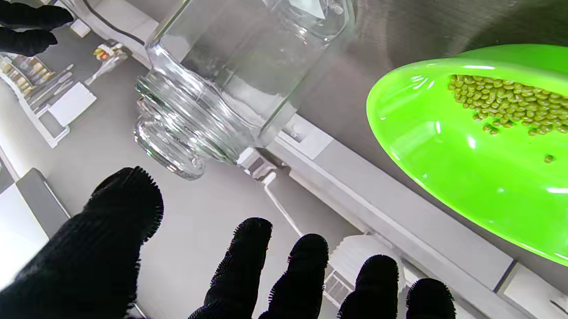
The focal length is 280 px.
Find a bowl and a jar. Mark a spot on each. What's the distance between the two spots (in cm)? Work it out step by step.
Bowl: at (528, 198), depth ≈ 20.1 cm
Jar: at (234, 52), depth ≈ 18.9 cm
Difference across the image ≈ 23.4 cm
Depth difference = 20.1 − 18.9 = 1.2 cm
Total distance = √(difference across the image² + depth difference²) = √(23.4² + 1.2²) = 23.4 cm
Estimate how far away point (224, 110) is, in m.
0.187
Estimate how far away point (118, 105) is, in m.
0.621
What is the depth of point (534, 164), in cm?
19.0
